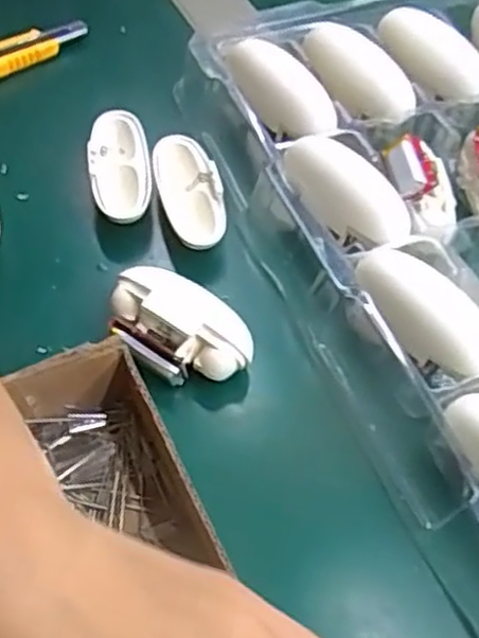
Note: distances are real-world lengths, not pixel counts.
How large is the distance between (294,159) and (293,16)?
0.357ft

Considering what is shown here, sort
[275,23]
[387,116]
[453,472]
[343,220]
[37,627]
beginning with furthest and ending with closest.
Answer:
1. [275,23]
2. [387,116]
3. [343,220]
4. [453,472]
5. [37,627]

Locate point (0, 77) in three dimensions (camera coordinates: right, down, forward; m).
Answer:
(-0.130, -0.129, 0.426)

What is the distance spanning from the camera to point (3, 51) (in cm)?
42.4

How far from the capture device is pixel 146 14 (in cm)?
47.5

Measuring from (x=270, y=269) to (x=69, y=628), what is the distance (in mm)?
218

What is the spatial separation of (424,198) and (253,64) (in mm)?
104

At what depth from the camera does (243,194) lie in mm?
373

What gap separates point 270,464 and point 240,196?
0.484 ft

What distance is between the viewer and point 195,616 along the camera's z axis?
0.573 feet

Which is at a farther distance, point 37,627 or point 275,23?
point 275,23

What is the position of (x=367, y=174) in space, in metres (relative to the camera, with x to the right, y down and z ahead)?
(0.055, -0.061, 0.343)

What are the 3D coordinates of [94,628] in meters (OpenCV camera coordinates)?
(-0.032, 0.069, 0.161)

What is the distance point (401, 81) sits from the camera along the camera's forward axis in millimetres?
388

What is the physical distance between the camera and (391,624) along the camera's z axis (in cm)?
38.7

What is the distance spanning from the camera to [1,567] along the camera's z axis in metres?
0.164

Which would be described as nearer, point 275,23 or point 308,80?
point 308,80

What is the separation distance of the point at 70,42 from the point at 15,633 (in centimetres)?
35.9

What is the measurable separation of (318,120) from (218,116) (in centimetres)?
6.3

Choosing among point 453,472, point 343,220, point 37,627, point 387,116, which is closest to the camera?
point 37,627

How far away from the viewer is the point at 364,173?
0.343 metres

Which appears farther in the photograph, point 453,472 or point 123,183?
point 123,183

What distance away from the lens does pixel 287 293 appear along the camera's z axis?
0.347 meters
